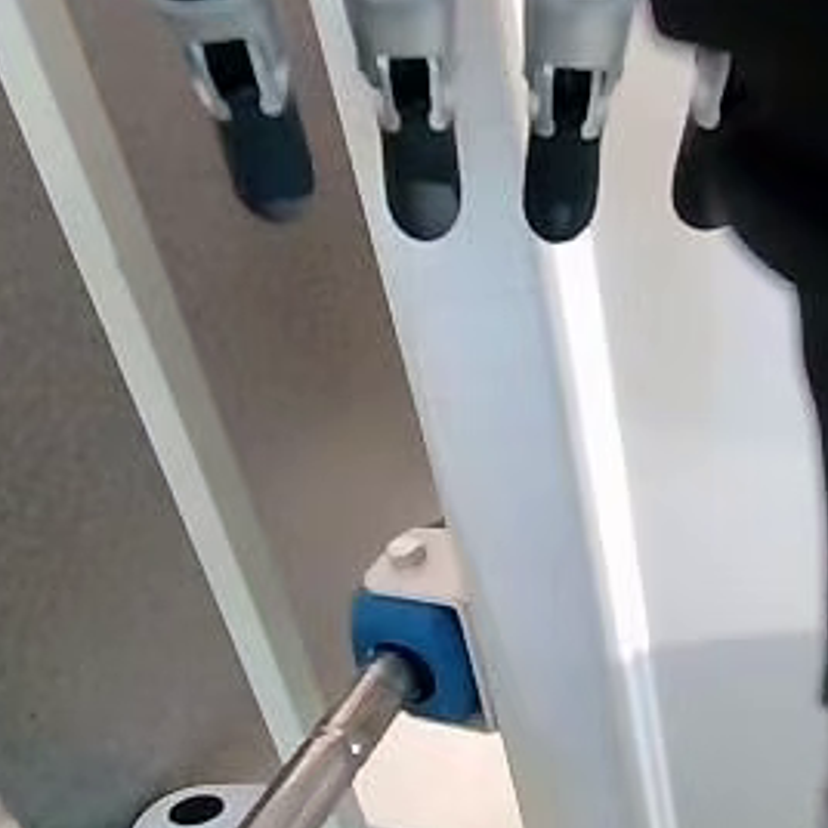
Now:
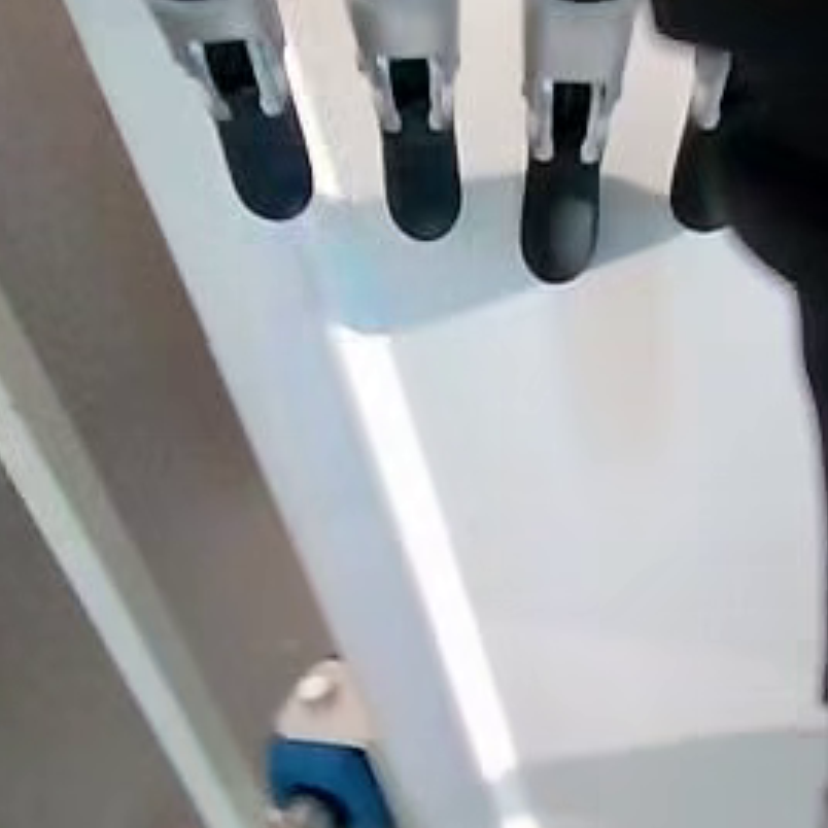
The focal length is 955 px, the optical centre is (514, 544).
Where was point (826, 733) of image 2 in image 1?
out of view
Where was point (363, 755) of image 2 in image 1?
[453, 614]
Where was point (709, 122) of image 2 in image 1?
on the gripper
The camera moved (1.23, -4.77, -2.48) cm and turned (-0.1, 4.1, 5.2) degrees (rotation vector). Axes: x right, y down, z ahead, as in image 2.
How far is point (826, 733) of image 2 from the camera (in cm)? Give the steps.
In image 1: out of view, so can't triangulate
Depth ≈ 20.2 cm
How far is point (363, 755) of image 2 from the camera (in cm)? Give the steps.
In image 1: (453, 614)
Lens distortion: small
Without the rotation = (453, 614) rotated by (0.1, -4.1, -5.2) degrees = (391, 621)
Shift in y = 621 - 755 = -134 px
Pixels from centre = 621 - 544 = 77 px
Depth = (focal length · move down - pixels from centre · move ahead) / shift = (955 · (-4.77) - 77 · (-2.48)) / (-134) = (-4555.35 - (-190.96)) / (-134) = -4364.39 / (-134) = 32.6 cm
